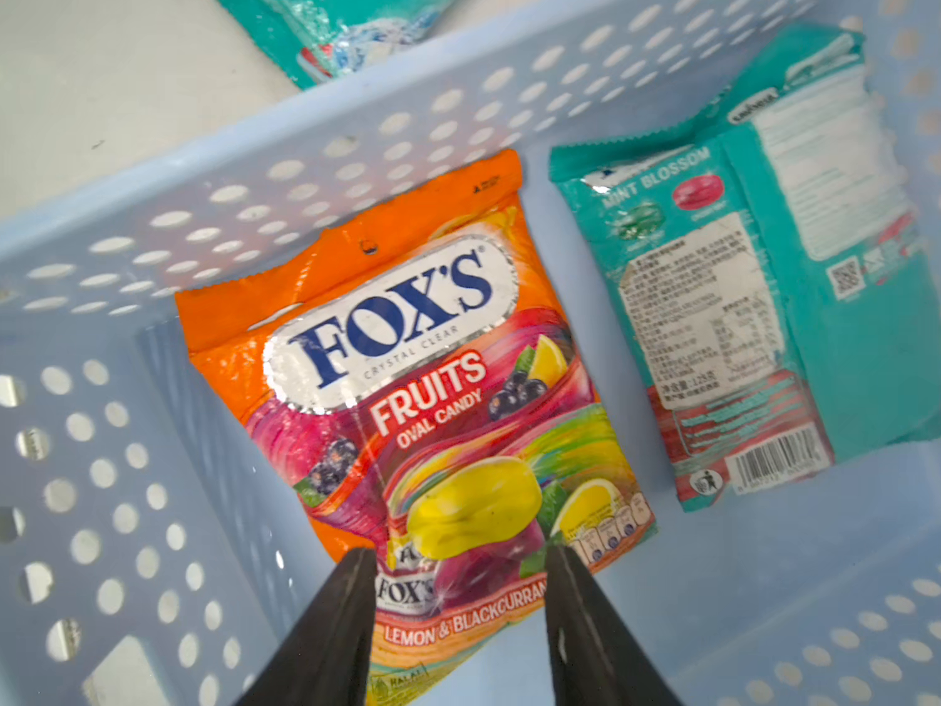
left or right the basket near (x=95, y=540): left
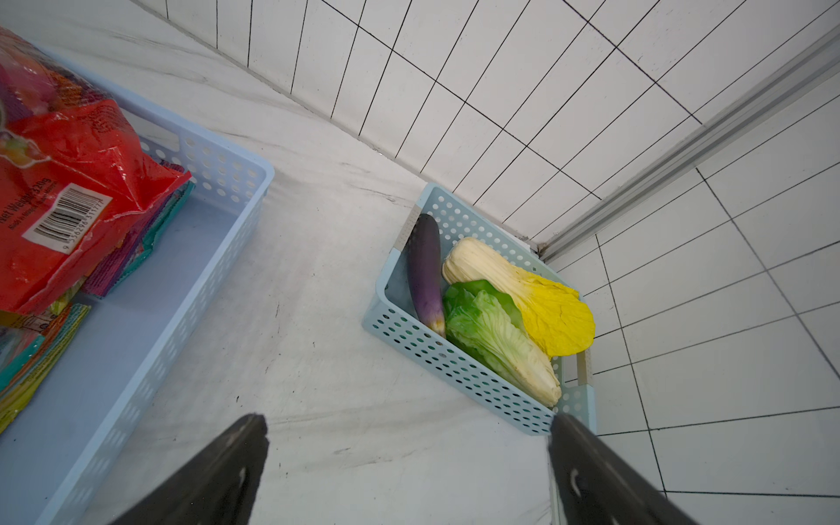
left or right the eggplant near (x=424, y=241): right
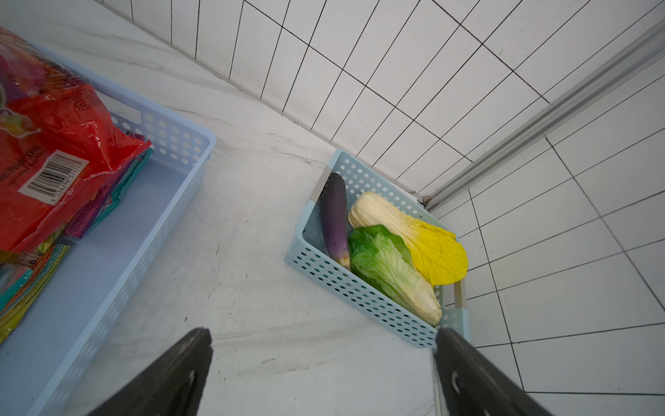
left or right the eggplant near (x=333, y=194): right
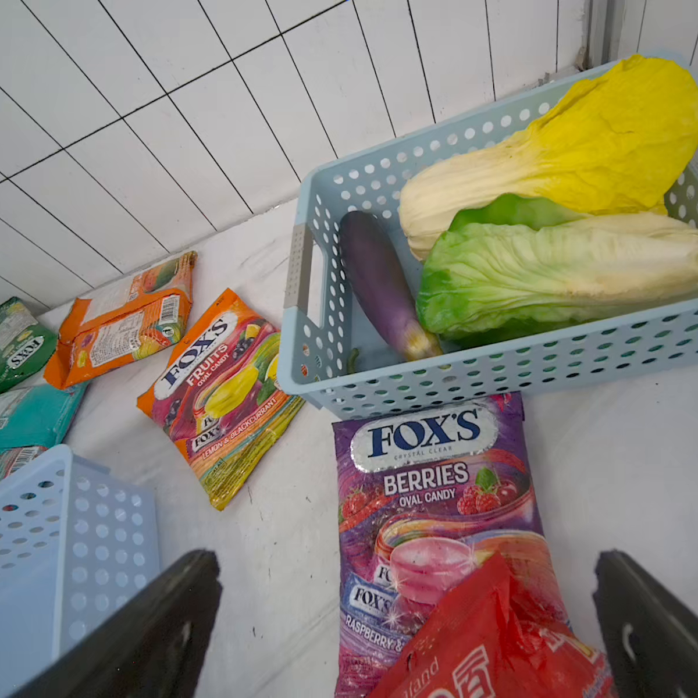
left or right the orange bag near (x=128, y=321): left
